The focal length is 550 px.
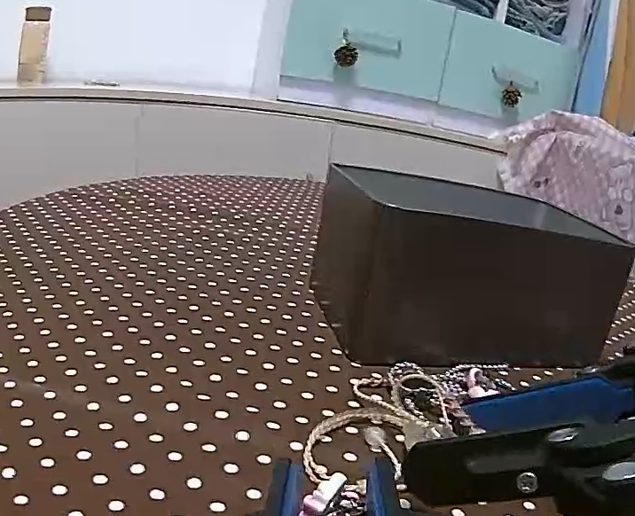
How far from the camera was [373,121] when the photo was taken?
1098 mm

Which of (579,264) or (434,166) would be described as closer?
(579,264)

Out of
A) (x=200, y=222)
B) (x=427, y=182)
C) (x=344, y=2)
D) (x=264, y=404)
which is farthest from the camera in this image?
(x=344, y=2)

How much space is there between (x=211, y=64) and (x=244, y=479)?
1423 millimetres

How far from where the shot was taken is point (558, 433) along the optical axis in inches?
4.01

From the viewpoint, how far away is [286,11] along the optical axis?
3.575 ft

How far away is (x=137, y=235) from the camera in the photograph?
0.338m

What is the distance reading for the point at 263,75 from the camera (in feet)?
4.196

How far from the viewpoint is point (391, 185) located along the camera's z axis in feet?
0.965

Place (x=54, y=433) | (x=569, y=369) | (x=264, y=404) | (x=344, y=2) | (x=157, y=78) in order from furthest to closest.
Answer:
(x=157, y=78), (x=344, y=2), (x=569, y=369), (x=264, y=404), (x=54, y=433)

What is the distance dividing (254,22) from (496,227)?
1359 mm

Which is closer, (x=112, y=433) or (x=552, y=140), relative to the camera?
(x=112, y=433)

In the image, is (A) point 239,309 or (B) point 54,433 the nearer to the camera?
(B) point 54,433

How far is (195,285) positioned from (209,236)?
0.084m

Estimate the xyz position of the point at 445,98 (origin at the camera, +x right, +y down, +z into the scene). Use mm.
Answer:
(291, -375, 1216)

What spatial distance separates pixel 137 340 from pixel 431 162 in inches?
40.09

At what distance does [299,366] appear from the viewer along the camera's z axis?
0.701ft

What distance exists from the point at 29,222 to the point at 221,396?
23.4 centimetres

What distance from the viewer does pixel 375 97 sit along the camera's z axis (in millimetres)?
1181

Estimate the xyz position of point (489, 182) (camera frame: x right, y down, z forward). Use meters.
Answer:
(0.386, -0.179, 1.195)

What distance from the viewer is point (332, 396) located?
196 millimetres

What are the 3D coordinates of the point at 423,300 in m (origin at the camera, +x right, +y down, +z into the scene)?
(0.043, 0.017, 0.219)

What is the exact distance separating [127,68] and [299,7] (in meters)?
0.550
